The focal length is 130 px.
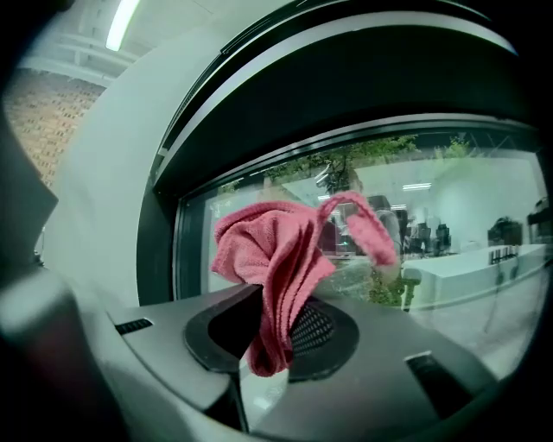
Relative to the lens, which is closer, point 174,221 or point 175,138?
point 175,138

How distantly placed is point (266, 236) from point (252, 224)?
0.015 meters

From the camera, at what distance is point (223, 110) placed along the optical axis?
9.4 centimetres

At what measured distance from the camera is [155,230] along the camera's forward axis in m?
0.268

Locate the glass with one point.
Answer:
(448, 225)

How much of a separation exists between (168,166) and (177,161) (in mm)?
30

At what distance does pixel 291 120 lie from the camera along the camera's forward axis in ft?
0.348

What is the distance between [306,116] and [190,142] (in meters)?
0.136

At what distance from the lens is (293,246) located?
0.094m

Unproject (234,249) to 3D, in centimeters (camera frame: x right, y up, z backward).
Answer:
(-3.3, -2.4, -10.5)

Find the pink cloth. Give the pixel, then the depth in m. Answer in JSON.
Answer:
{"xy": [276, 258], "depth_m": 0.093}

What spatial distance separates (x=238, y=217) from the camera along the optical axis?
4.33 inches

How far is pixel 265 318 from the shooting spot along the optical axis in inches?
3.51

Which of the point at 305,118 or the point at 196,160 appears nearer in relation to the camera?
the point at 305,118

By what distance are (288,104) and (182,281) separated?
0.438 m

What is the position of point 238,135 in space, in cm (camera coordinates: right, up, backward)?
(-4.1, 9.4, -12.8)

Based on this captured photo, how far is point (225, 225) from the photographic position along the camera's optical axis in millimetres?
110

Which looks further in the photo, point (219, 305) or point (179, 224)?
point (179, 224)

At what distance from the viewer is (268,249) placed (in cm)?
10.1
